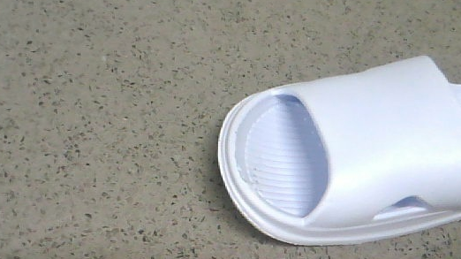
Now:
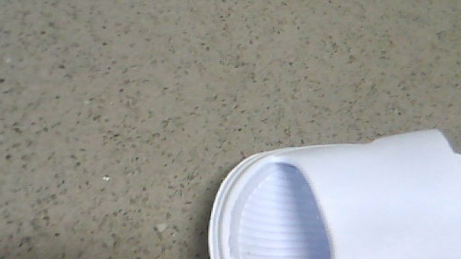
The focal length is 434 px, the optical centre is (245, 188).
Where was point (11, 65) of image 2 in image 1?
[36, 29]
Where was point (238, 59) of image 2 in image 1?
[239, 15]
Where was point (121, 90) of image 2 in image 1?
[133, 46]
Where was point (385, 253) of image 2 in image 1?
[378, 157]
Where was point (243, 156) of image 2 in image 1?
[247, 95]
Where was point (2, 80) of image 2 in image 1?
[30, 42]
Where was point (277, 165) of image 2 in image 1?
[278, 99]
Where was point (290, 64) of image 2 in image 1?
[288, 17]
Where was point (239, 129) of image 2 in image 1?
[243, 75]
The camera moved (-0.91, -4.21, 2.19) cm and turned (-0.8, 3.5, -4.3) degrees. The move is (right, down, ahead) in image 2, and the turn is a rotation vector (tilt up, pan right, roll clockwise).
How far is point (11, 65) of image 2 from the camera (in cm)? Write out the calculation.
In image 1: (36, 29)
Lens distortion: small
With the camera's turn undone = (36, 29) rotated by (0.8, -3.5, 4.3) degrees = (14, 0)
Parallax in y = 0 - 65 = -65 px
Pixels from centre = 0 - 188 = -188 px
Depth = (focal length * move down - pixels from centre * move ahead) / parallax = (434 * (-4.21) - (-188) * 2.19) / (-65) = (-1827.14 - (-411.72)) / (-65) = -1415.42 / (-65) = 21.8 cm
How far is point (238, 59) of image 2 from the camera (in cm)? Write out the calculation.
In image 1: (239, 15)
Lens distortion: small
With the camera's turn undone = (239, 15) rotated by (0.8, -3.5, 4.3) degrees = (226, 7)
Parallax in y = 7 - 59 = -52 px
Pixels from centre = 7 - 188 = -181 px
Depth = (focal length * move down - pixels from centre * move ahead) / parallax = (434 * (-4.21) - (-181) * 2.19) / (-52) = (-1827.14 - (-396.39)) / (-52) = -1430.75 / (-52) = 27.5 cm
